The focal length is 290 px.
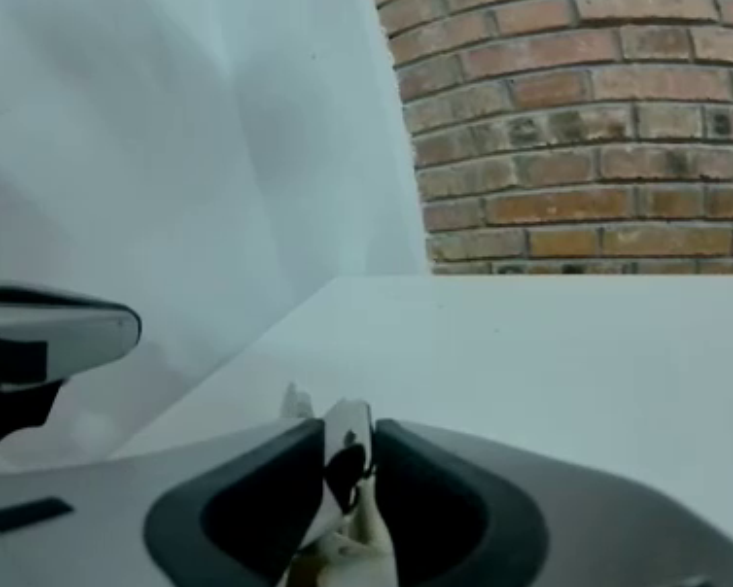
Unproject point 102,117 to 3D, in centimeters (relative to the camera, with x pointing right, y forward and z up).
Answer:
(-28.2, 21.3, 18.7)

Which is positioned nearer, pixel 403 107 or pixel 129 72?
pixel 129 72

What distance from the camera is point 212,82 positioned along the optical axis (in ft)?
1.055

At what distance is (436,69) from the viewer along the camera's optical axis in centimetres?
39.7

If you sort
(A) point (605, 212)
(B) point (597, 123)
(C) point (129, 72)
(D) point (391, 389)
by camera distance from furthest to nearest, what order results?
(A) point (605, 212) > (B) point (597, 123) > (C) point (129, 72) > (D) point (391, 389)

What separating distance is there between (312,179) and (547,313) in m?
0.307

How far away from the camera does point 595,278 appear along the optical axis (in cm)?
26.0

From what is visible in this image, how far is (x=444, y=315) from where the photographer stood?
27.0cm

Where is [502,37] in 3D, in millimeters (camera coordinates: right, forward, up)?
(214, 334, 380)

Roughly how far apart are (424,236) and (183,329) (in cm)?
43.0

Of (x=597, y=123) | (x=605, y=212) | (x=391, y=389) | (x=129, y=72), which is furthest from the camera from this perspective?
(x=605, y=212)

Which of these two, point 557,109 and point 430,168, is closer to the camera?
point 557,109

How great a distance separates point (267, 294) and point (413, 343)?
275 mm

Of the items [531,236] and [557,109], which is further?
[531,236]

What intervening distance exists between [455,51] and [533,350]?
45.4cm

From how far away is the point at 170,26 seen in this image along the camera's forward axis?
251mm

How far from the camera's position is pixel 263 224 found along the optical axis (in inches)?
16.49

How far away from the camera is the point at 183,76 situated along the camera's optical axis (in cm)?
28.6

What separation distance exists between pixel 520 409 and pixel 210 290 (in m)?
0.361

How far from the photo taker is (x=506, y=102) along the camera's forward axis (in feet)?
1.248

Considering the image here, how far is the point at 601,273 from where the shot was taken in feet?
1.414

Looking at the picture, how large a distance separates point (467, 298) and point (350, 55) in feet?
1.189

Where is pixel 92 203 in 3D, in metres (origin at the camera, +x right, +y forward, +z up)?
(-0.279, 0.220, 0.090)
